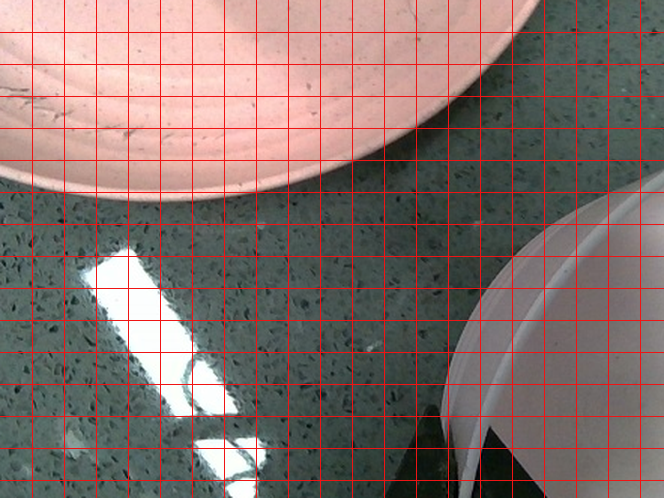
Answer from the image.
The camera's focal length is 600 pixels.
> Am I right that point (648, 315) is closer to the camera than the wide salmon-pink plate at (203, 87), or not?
yes
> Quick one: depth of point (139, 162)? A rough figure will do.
It's about 16 cm away.
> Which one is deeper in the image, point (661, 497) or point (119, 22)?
That would be point (119, 22).
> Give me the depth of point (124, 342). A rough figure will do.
It's 17 cm away.
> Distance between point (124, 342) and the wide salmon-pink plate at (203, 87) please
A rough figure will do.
About 8 cm, straight-line.
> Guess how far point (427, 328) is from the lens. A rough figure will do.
Roughly 17 cm.
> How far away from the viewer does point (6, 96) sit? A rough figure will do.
Roughly 17 cm from the viewpoint.
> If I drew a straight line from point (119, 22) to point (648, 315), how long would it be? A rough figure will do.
Estimated: 17 cm.
